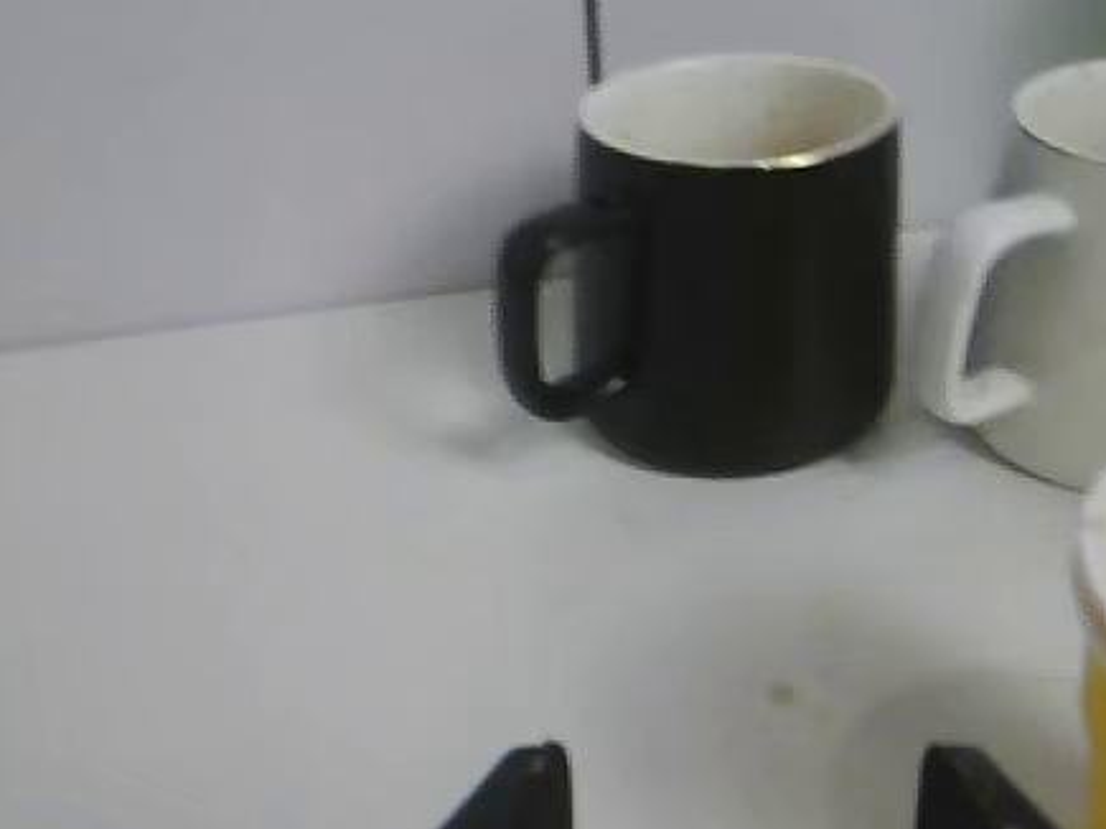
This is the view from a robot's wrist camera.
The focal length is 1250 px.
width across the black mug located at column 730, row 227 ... 10.1 cm
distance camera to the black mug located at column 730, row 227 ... 29.4 cm
